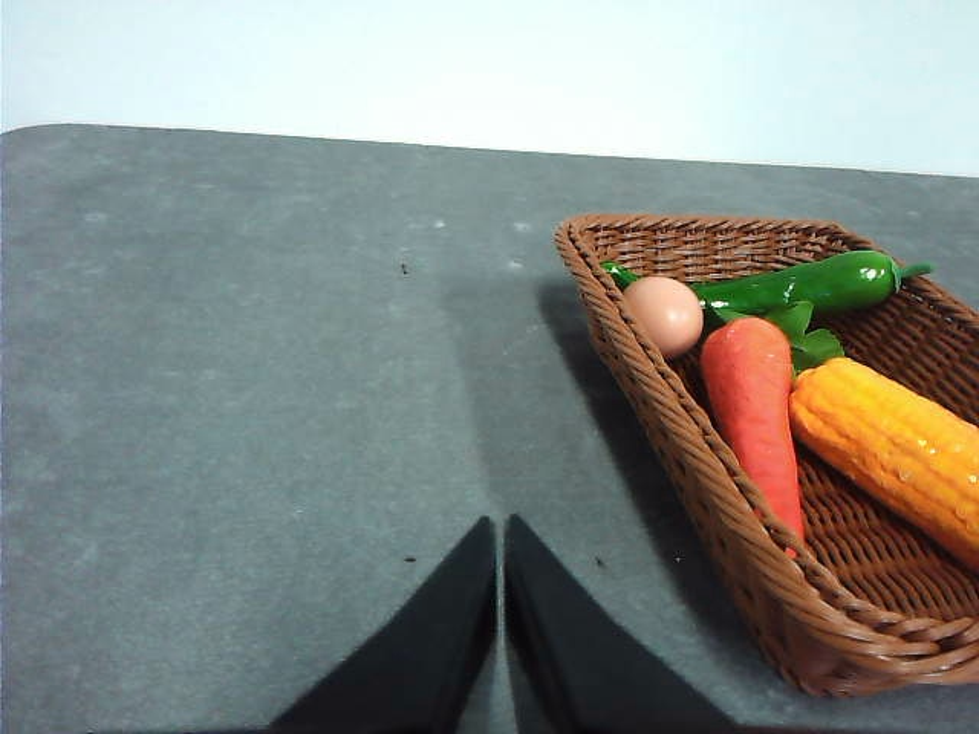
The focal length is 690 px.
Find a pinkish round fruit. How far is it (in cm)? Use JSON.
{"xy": [664, 315], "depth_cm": 35.5}
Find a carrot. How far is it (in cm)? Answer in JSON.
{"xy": [754, 405], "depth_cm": 30.1}
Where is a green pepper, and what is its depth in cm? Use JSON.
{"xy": [796, 286], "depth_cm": 38.8}
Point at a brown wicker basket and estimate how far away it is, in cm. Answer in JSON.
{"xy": [718, 505], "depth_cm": 22.4}
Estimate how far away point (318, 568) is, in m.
0.26
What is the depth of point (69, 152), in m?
0.58
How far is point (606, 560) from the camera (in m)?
0.28
